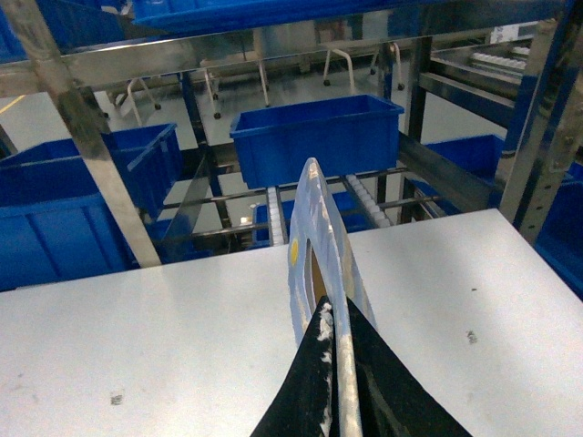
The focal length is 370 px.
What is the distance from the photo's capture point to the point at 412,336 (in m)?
0.467

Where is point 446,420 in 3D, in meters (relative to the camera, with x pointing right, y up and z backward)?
(0.025, -0.033, -0.060)

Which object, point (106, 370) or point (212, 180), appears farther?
point (212, 180)

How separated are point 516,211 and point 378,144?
1.480ft

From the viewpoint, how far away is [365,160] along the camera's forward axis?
104.7 centimetres

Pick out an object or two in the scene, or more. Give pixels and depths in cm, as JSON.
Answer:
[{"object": "steel conveyor", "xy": [274, 214], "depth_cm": 88.3}]

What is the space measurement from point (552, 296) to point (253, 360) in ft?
1.342

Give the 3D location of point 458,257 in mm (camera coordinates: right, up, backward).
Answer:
(249, -52, -567)

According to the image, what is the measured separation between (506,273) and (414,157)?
0.598 metres

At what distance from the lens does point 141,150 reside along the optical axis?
3.056 ft

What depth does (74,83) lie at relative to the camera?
441mm

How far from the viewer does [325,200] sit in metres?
0.119

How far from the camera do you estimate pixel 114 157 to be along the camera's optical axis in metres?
0.513

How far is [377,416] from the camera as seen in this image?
6.6 cm

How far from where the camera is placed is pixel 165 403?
43.6 cm

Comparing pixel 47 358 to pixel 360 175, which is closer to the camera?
pixel 47 358

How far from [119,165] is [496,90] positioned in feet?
2.738

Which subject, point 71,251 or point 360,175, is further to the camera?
point 360,175
